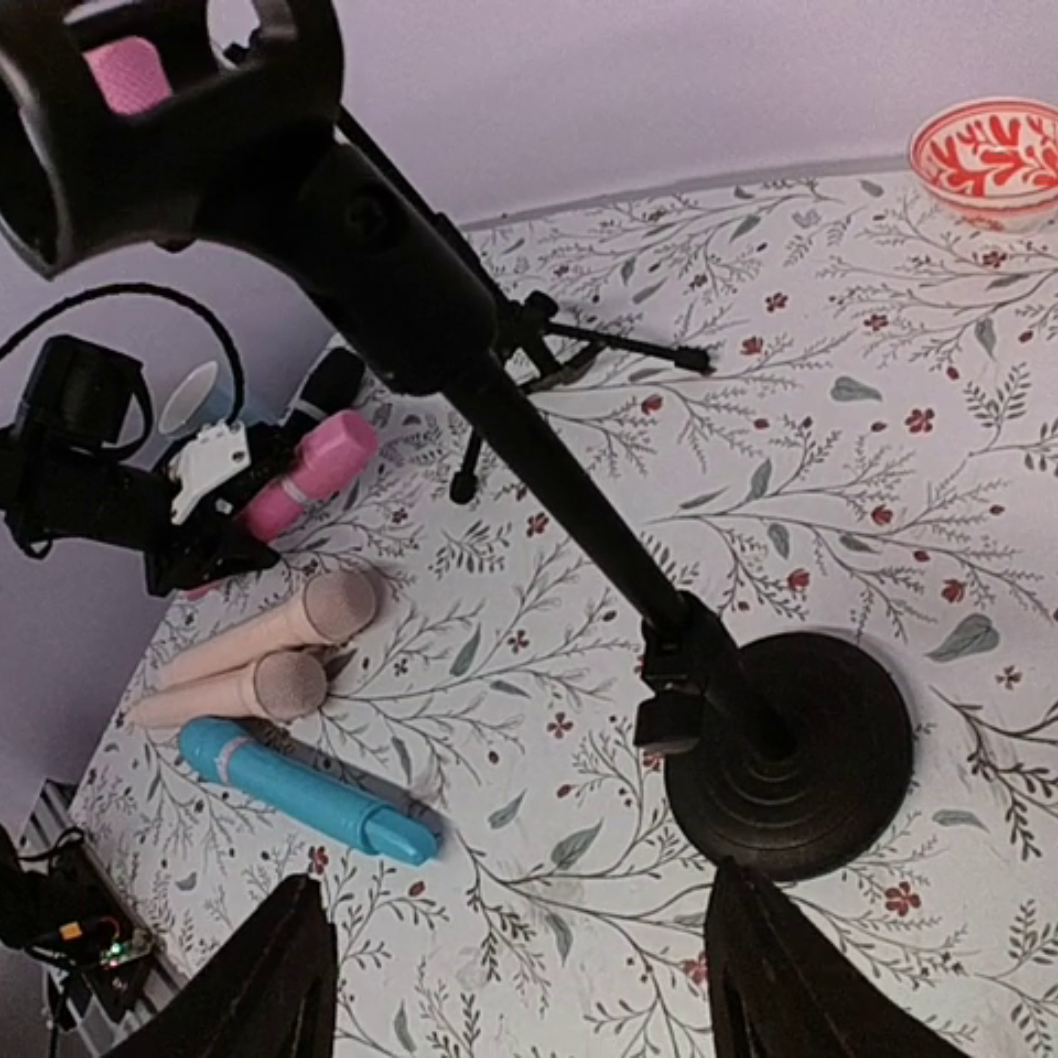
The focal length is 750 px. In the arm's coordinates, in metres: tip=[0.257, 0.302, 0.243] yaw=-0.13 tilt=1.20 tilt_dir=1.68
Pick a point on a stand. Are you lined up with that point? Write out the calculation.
Stand: at (783, 750)
Where the gripper would land if lowered vertically: (831, 964)
Gap right in the picture ≈ -0.001 m
Gap up in the picture ≈ 0.090 m
Picture right, in the arm's axes = (cos(yaw), sin(yaw)) = (cos(-0.13), sin(-0.13)) = (0.992, -0.130)
Picture up, in the arm's axes = (-sin(yaw), cos(yaw)) = (0.130, 0.992)
Move = gap right × picture right + gap up × picture up = -0.001 × (0.992, -0.130) + 0.090 × (0.130, 0.992) = (0.011, 0.089) m
Goal = tip + move = (0.257, 0.302) + (0.011, 0.089) = (0.268, 0.391) m
Length of the move = √(0.011² + 0.089²) = 0.090 m
Lined up (within 0.02 m)? 0.090 ≥ 0.02, so no
